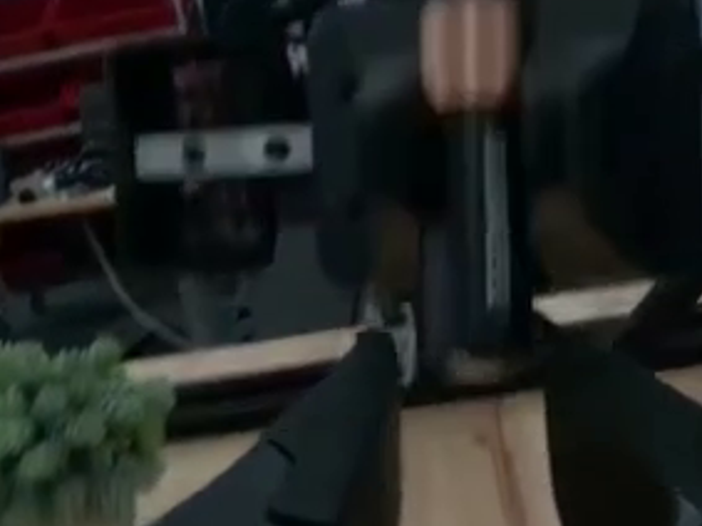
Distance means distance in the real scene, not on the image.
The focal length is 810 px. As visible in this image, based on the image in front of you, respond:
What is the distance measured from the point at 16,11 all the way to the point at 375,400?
3.832 meters

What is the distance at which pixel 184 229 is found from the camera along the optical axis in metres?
0.200

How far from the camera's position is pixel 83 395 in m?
0.470

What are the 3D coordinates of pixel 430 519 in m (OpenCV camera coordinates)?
(0.048, 0.154, 0.487)

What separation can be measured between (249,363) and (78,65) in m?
3.005

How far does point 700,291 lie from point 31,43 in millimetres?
3396

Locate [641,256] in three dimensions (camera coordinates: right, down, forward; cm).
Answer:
(5.1, -0.1, 14.0)

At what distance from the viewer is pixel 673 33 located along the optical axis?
141 millimetres

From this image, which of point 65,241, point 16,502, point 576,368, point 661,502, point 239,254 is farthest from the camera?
point 65,241

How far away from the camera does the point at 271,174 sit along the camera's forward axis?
0.189m

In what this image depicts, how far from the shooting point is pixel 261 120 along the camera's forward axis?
193 millimetres

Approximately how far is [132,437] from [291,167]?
0.331 meters

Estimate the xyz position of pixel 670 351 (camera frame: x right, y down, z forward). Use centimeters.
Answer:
(23.8, 6.5, 59.0)

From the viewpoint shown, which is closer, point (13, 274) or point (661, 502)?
point (661, 502)

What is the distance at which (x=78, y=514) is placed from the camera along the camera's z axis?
1.473 ft

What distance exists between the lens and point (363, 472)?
0.229 ft

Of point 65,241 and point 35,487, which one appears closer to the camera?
point 35,487

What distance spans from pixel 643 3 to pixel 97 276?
3287mm

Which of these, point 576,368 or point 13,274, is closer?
point 576,368

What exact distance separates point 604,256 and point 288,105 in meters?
0.091

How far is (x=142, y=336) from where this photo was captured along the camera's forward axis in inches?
125.41

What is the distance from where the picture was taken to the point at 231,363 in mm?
744

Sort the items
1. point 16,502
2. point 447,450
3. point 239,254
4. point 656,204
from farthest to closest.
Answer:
1. point 447,450
2. point 16,502
3. point 239,254
4. point 656,204
